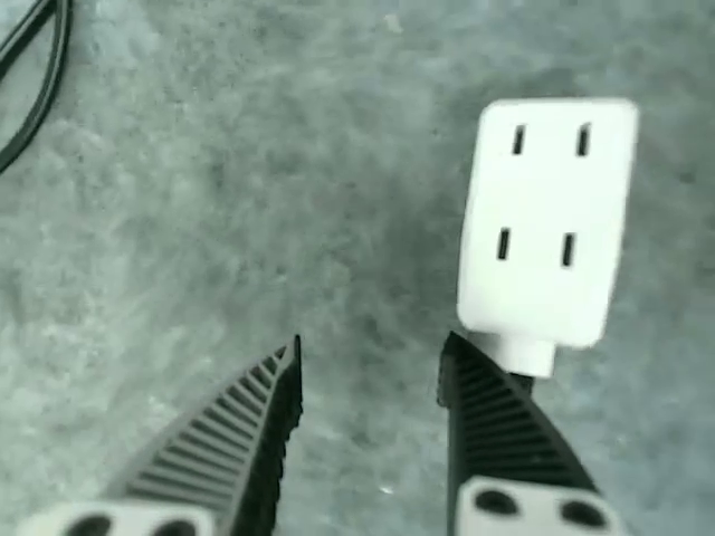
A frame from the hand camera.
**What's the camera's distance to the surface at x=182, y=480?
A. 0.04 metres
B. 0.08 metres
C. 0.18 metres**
B.

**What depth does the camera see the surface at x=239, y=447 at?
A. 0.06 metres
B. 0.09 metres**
B.

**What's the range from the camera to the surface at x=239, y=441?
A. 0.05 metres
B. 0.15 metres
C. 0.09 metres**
C.

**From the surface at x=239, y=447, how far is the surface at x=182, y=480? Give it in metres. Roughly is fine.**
0.01 metres

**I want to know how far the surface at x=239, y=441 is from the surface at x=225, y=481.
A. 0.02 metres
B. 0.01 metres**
B.

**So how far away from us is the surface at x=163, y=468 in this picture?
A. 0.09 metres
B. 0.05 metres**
A.

